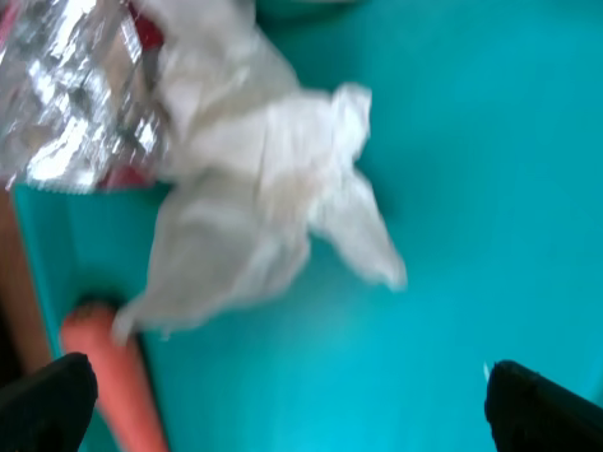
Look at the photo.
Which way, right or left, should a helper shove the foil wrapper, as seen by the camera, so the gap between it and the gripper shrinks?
Right
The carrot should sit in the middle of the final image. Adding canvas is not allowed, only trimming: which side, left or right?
Right
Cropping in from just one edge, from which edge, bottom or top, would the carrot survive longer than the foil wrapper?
Top
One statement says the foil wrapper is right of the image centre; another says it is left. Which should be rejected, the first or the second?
The first
